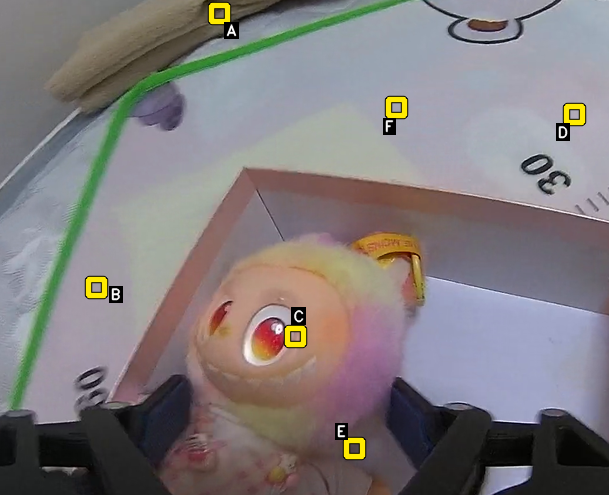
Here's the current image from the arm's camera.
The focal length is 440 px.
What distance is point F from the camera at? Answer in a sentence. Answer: I'd estimate 300 millimetres.
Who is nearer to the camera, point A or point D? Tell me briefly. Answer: Going with point D.
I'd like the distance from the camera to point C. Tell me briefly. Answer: About 137 millimetres.
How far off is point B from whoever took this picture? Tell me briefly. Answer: Roughly 278 millimetres.
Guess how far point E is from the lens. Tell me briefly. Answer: 141 millimetres or so.
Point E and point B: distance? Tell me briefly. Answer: Looks like 216 millimetres.
